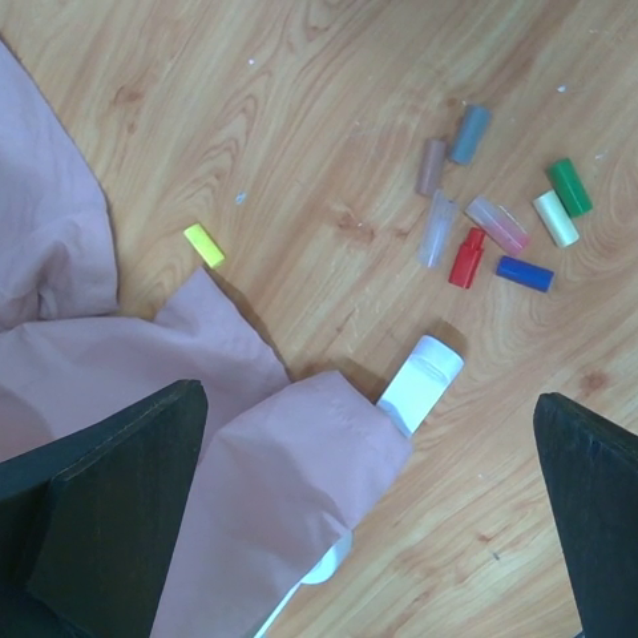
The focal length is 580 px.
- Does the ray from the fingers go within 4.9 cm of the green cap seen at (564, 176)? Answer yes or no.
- No
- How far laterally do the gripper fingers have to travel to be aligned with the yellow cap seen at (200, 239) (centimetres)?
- Left: 12 cm
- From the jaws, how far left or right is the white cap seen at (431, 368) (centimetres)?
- Right: 3 cm
